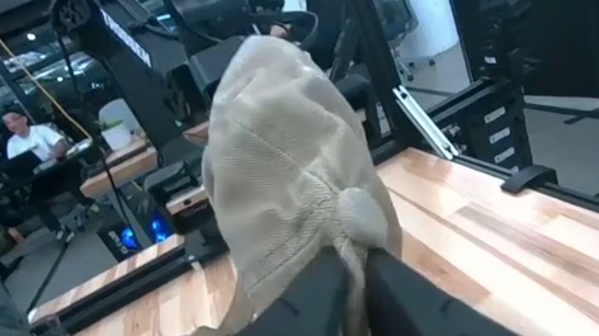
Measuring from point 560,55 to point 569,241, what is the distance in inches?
95.76

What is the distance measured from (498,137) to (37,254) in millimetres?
4592

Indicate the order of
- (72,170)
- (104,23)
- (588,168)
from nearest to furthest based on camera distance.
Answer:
(104,23), (588,168), (72,170)

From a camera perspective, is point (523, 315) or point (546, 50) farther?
point (546, 50)

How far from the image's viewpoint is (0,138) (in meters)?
3.743

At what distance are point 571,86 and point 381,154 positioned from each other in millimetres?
2260

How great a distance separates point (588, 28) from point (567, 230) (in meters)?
2.277

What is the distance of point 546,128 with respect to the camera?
233.5 cm

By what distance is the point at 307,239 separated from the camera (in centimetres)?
10.7

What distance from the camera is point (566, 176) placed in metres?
1.847

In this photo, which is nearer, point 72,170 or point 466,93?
point 466,93

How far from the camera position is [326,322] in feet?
0.211

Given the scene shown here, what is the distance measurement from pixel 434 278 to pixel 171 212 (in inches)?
10.48

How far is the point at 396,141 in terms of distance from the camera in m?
0.724

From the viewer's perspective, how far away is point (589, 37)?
213.6 cm

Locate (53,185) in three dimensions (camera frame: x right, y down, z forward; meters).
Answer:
(-2.187, 0.163, 3.735)

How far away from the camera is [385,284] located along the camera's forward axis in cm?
8.3

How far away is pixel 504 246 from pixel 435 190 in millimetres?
164

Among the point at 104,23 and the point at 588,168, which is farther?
the point at 588,168

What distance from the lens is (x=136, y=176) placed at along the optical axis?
1.849 metres

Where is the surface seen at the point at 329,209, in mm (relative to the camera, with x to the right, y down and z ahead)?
(8, 11, 105)

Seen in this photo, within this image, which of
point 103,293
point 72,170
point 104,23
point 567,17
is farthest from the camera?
point 72,170

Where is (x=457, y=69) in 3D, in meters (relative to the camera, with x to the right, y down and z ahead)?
(1.341, -0.836, 3.474)
